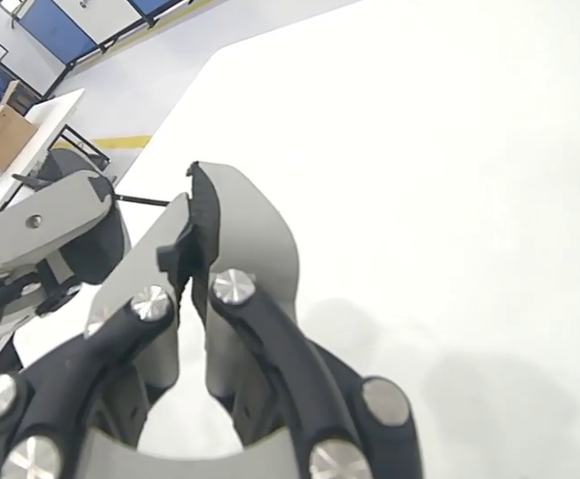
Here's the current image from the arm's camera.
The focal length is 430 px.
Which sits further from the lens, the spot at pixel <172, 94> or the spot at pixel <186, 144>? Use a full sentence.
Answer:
Of the spot at pixel <186, 144> and the spot at pixel <172, 94>, the one farther from the camera is the spot at pixel <172, 94>.
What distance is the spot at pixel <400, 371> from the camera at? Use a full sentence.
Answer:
Seen from the camera, the spot at pixel <400, 371> lies at a depth of 0.252 meters.
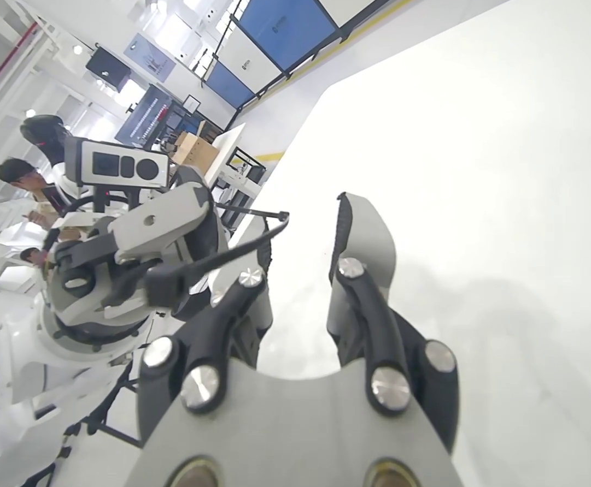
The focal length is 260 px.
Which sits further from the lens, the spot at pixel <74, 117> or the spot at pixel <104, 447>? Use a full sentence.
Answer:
Of the spot at pixel <104, 447> and the spot at pixel <74, 117>, the one farther from the camera is the spot at pixel <74, 117>.
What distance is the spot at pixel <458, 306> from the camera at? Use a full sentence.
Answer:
Seen from the camera, the spot at pixel <458, 306> lies at a depth of 0.190 meters.
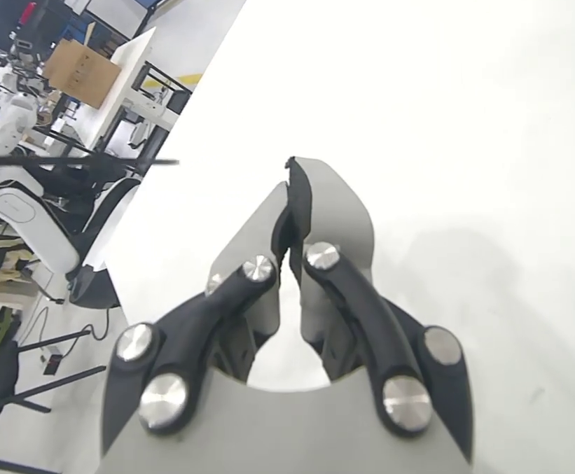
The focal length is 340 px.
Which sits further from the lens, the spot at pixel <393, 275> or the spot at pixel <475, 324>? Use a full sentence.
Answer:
Of the spot at pixel <475, 324> and the spot at pixel <393, 275>, the one farther from the camera is the spot at pixel <393, 275>.
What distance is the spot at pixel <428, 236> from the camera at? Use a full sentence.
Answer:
Seen from the camera, the spot at pixel <428, 236> lies at a depth of 0.183 meters.
